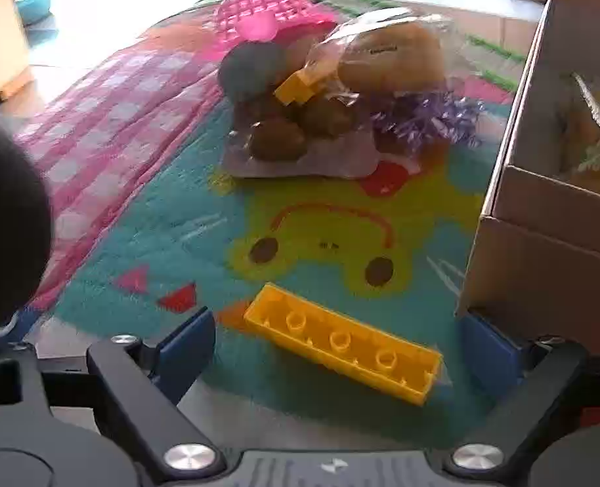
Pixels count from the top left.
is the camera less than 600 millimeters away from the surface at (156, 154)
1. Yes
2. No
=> 1.
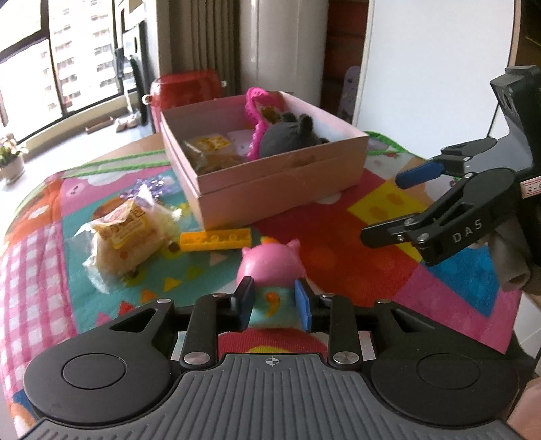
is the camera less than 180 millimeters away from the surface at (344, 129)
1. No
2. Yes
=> 1.
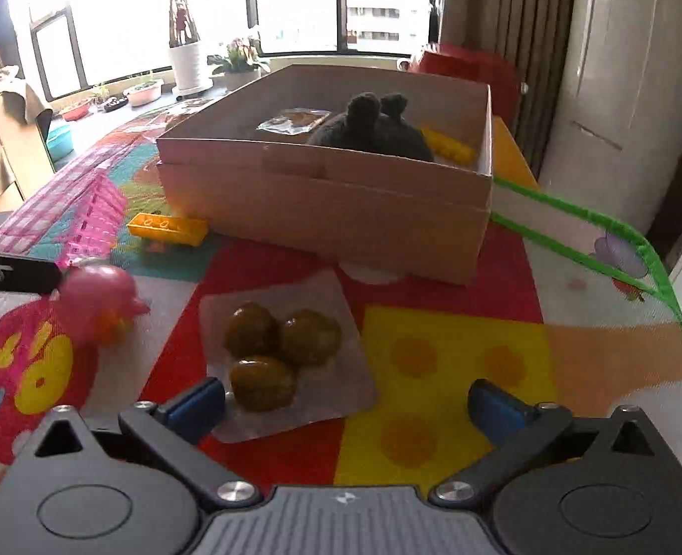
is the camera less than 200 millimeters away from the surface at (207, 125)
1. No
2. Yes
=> 1.
